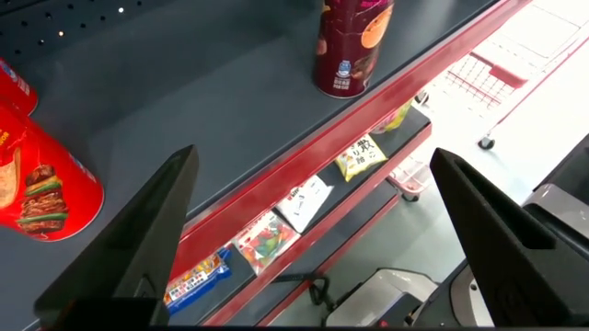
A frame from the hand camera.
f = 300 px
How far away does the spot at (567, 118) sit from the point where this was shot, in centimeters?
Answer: Maybe 162.8 centimeters.
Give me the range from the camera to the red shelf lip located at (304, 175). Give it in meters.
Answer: It's about 0.317 meters away.
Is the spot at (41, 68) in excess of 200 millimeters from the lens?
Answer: yes
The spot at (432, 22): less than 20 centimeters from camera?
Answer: no
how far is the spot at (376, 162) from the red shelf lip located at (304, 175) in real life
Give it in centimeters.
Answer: approx 49.9 centimeters
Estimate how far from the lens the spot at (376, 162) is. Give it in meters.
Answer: Close to 0.770 meters.
